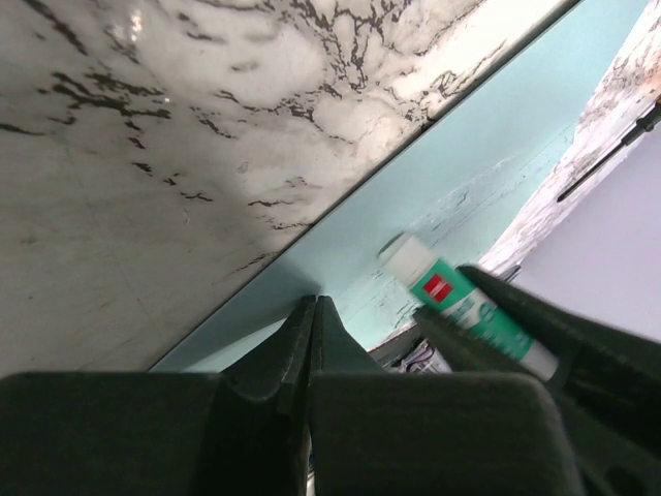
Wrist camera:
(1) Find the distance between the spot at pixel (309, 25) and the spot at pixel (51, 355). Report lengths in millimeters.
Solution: It's about 78 mm.
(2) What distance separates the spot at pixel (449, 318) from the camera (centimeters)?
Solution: I'd estimate 15.4 cm.
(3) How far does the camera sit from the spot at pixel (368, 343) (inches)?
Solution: I'd say 11.3 in.
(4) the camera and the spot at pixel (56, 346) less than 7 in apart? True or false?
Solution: true
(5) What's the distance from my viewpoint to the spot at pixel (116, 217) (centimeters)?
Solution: It's about 6.5 cm away.
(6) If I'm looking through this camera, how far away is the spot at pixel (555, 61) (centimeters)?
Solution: It's about 13.8 cm away.
